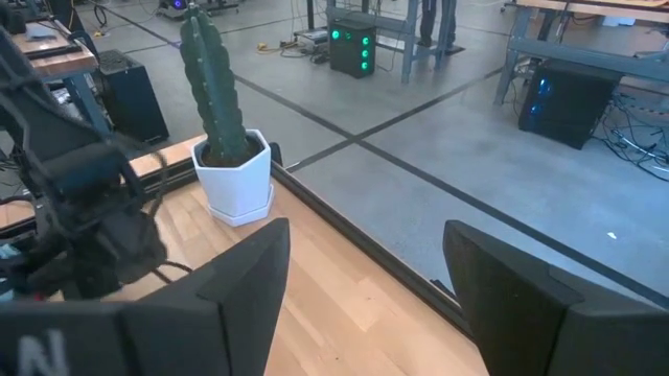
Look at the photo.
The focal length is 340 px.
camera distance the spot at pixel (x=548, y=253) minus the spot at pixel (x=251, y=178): 3.4ft
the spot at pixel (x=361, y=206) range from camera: 6.3ft
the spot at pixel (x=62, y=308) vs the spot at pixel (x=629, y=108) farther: The spot at pixel (x=629, y=108)
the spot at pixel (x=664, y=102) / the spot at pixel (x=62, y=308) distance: 10.6ft
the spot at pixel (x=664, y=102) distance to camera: 7.5ft
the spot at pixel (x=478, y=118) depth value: 9.1ft
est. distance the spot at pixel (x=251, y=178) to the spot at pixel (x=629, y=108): 9.4ft
